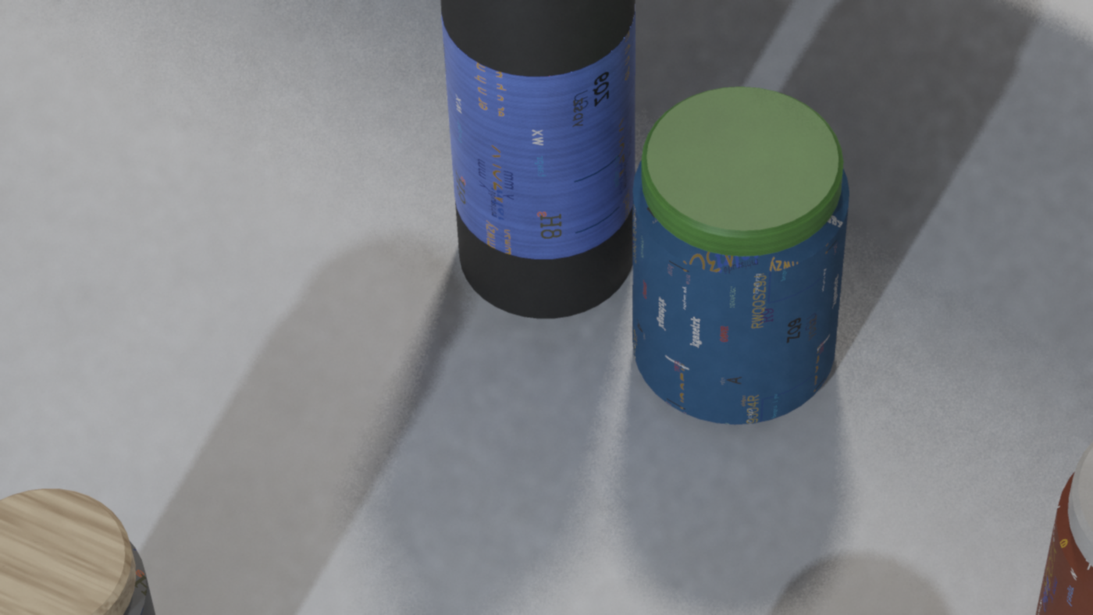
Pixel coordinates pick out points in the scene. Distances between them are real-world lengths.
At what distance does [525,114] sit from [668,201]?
69 mm

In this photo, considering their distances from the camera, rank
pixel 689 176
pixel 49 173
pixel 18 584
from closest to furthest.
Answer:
1. pixel 18 584
2. pixel 689 176
3. pixel 49 173

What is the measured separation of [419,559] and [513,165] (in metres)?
0.16

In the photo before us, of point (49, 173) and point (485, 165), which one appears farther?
point (49, 173)

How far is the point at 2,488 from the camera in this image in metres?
1.18

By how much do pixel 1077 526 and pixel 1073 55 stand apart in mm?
377

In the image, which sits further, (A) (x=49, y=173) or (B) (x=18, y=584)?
(A) (x=49, y=173)

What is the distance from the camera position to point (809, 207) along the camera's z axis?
109.9 cm

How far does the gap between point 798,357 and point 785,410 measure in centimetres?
3.3

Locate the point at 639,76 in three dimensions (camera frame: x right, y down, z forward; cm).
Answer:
(4.2, -10.5, 131.1)

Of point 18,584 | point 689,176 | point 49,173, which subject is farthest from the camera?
point 49,173

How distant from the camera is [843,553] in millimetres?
1148

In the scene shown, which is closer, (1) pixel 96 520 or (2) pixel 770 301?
(1) pixel 96 520

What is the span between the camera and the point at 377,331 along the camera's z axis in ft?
4.01

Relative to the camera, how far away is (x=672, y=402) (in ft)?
3.89

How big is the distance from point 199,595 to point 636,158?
0.29 metres

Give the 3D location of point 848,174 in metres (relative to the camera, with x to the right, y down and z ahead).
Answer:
(0.133, -0.059, 1.272)

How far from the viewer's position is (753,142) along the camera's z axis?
112.1 cm

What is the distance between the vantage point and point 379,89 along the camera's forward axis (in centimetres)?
131.0

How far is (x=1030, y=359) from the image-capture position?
1.21 meters

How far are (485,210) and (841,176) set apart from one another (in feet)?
0.51

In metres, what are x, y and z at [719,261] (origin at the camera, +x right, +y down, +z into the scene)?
(0.066, -0.018, 1.106)

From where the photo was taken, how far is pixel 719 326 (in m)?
1.13
